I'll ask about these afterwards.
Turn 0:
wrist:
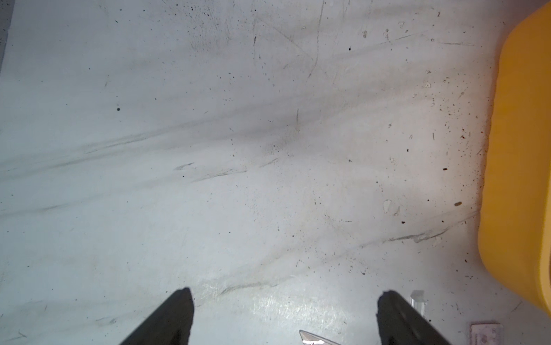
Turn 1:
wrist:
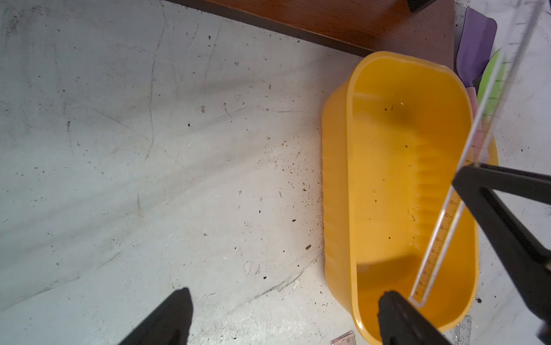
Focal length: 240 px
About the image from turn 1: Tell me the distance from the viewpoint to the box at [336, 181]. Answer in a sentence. The camera is 211 millimeters from the box at [336, 181].
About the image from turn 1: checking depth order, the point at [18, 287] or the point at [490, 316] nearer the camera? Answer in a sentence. It's the point at [18, 287].
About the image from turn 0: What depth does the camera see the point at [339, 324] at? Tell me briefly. Around 209 millimeters.
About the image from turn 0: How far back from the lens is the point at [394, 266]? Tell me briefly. Around 207 millimeters.
